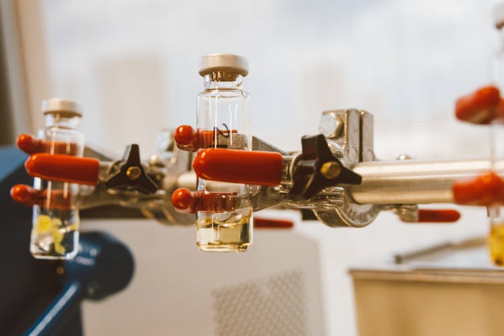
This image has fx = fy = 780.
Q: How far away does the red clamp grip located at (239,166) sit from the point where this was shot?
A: Approx. 11.1 in.
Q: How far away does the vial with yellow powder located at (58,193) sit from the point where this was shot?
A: Approx. 15.1 in.
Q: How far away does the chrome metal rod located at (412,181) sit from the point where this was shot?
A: Approx. 11.9 in.
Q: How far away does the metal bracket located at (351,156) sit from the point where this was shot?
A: Approx. 12.9 in.
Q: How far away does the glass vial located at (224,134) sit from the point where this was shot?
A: Approx. 12.4 in.
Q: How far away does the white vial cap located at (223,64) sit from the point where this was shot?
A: Approx. 12.1 in.
